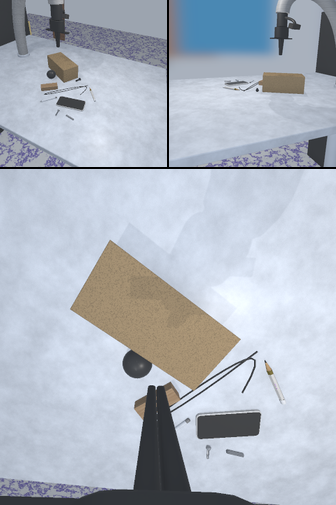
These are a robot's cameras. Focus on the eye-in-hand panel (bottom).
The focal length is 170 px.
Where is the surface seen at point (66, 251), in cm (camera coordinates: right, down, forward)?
(-17.8, -14.9, 28.5)

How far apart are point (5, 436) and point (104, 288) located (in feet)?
1.526

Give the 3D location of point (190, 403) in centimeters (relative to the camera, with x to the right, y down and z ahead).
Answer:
(4.9, 15.0, 39.5)

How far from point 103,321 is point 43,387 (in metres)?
0.255

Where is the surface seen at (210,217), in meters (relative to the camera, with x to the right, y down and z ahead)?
(0.068, -0.196, 0.294)

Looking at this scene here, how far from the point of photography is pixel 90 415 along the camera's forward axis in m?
0.384

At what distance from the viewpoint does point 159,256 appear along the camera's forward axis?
0.993ft

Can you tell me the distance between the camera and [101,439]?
405 mm

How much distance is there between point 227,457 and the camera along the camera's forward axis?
449mm

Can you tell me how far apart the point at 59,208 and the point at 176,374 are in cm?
32.9

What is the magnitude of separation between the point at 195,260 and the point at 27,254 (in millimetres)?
295

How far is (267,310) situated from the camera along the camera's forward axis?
0.348m

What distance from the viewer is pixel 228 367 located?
0.374 m

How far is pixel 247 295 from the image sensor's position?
33.6cm

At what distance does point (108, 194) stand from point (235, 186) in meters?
0.200

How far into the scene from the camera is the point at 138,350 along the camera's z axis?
25.1cm

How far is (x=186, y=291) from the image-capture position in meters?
0.324

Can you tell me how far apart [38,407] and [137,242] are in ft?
1.342
